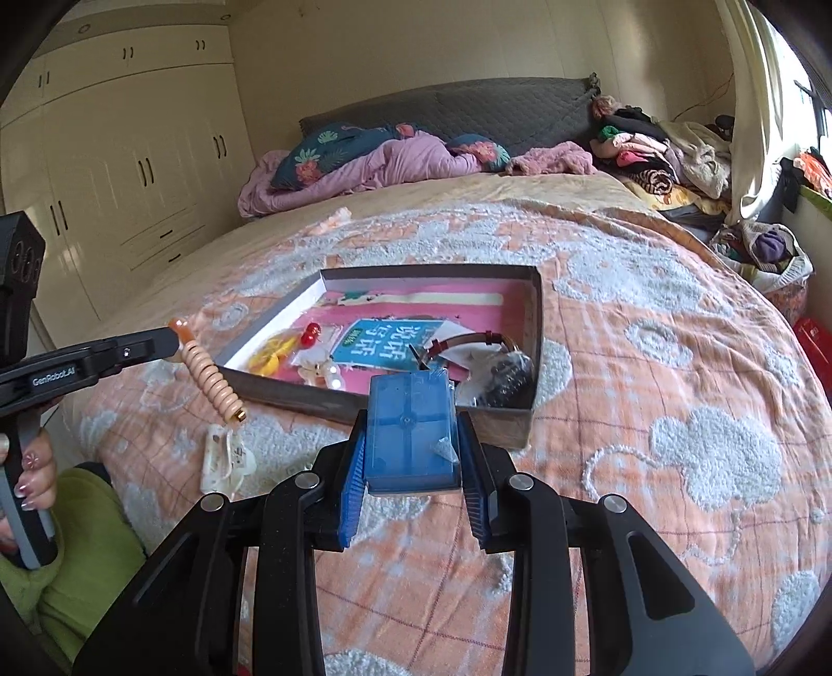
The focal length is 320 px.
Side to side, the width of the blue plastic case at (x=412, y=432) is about 3.0cm.
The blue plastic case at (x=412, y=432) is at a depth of 10.1cm.
